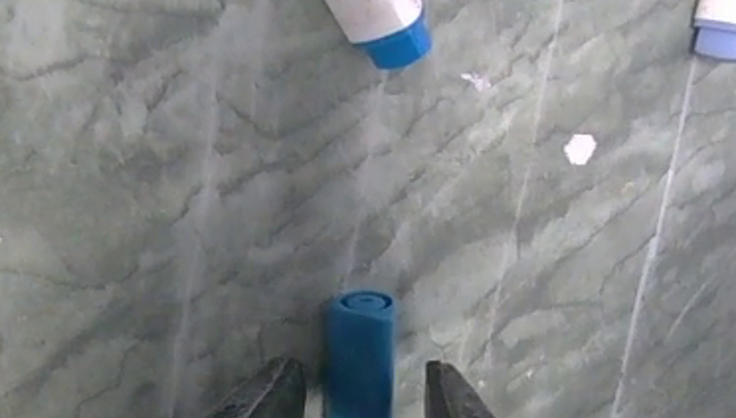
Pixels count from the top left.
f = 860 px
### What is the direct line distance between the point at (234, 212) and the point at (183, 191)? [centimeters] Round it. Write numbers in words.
One centimetre

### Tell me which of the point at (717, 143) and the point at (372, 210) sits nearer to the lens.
The point at (372, 210)

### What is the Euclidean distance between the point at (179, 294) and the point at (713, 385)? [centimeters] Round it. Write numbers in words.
Fourteen centimetres

